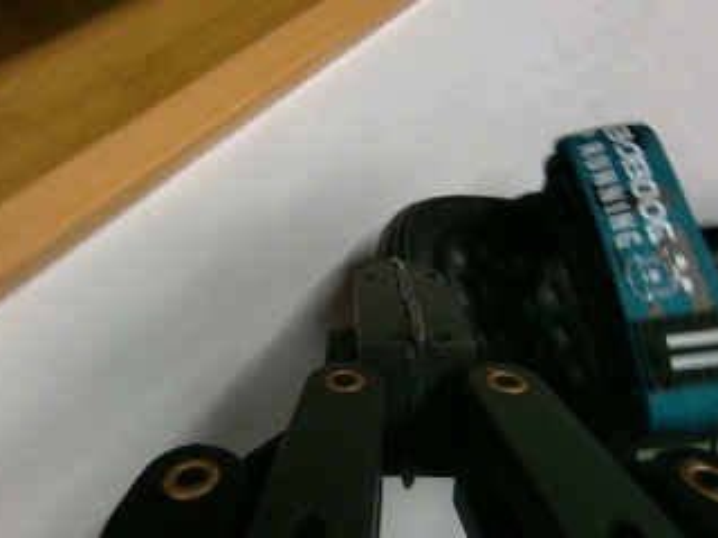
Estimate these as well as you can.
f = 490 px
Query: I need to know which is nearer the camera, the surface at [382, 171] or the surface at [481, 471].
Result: The surface at [481, 471]
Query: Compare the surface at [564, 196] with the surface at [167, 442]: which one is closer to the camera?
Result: The surface at [564, 196]
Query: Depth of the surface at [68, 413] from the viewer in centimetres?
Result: 12.7 cm
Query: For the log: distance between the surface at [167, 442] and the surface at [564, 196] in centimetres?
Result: 11.4 cm
